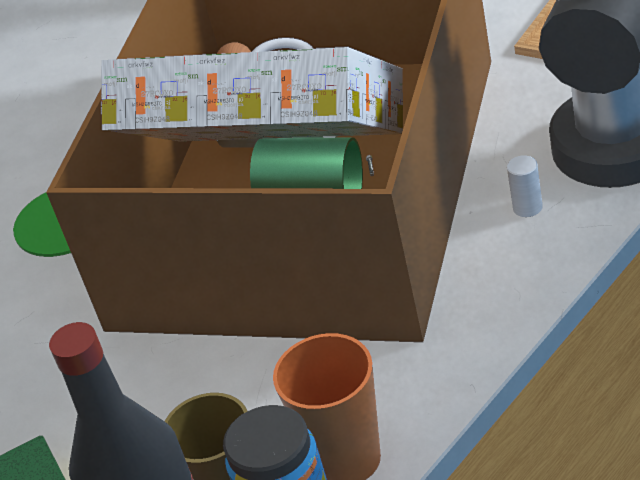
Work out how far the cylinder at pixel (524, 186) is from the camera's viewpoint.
roughly 4.5 feet
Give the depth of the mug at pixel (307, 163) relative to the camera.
roughly 4.5 feet
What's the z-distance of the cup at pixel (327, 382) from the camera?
roughly 4.0 feet
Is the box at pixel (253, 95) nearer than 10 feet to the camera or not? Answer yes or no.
yes
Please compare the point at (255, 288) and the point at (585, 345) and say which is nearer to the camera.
the point at (255, 288)
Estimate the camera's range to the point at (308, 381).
roughly 4.0 feet
